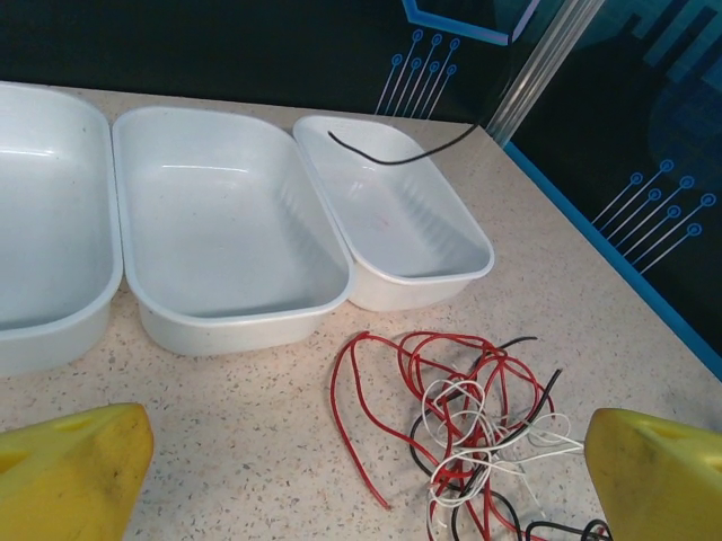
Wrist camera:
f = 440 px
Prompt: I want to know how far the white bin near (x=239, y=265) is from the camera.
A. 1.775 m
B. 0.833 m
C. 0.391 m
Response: C

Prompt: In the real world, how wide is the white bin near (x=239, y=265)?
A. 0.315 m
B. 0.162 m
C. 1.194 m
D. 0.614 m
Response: B

